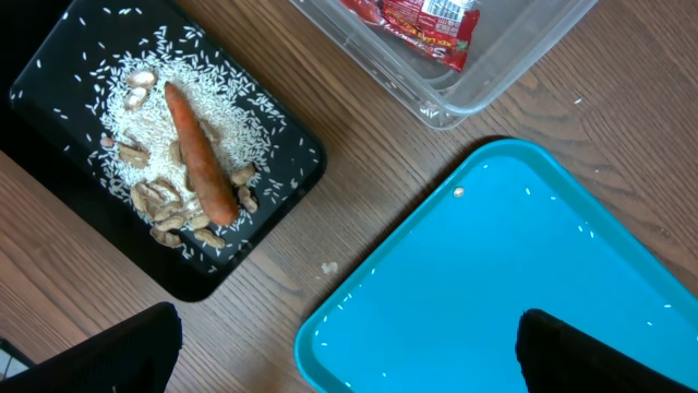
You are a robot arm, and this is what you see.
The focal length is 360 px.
Question: how far ahead of the gripper tips is the carrot stick located at column 212, row 186 along its axis
No need to be exact.
Answer: Estimated 20 centimetres.

Question: do i go right to grab the black tray located at column 47, row 88?
Answer: no

Question: How much reach is still needed along the approach axis to get level with the black tray located at column 47, row 88? No need to be exact.
Answer: 26 centimetres.

Question: What's the horizontal offset of the carrot stick located at column 212, row 186 from the tool tip in this view? No need to be exact.
Answer: It's 12 centimetres to the left.

Question: by how far is the black tray located at column 47, row 88 above or below the gripper axis in the wrist cam image
No need to be exact.
Answer: Nudge it 2 centimetres up.

